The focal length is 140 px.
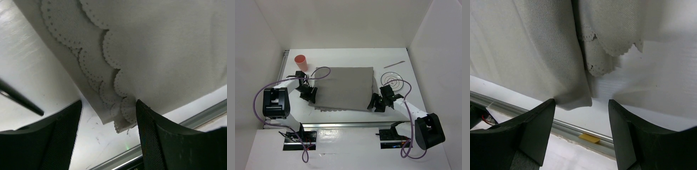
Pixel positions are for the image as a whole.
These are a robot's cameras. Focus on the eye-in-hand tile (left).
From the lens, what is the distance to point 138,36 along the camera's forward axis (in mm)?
118

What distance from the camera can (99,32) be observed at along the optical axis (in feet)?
0.355

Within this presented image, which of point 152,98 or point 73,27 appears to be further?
point 152,98

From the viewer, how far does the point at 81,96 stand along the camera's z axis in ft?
0.474

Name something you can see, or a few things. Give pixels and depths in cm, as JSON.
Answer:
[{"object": "thin dark utensil handle", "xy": [21, 101], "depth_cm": 12.7}]

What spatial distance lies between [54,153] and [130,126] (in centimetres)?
11.9

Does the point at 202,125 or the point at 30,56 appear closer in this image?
the point at 30,56

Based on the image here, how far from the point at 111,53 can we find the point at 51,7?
0.055 metres

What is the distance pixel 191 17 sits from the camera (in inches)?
4.92

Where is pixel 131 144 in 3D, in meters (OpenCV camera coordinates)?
(0.032, 0.104, 0.247)

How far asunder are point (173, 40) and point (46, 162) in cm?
13.9

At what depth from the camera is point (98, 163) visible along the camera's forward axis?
0.845ft

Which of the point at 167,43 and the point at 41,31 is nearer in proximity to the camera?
the point at 41,31

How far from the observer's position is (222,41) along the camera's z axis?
0.472ft

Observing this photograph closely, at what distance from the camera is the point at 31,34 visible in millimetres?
96

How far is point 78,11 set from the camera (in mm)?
94

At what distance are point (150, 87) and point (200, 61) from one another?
6.6 cm

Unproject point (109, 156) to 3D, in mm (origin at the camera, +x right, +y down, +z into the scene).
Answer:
(-8, 130, 255)
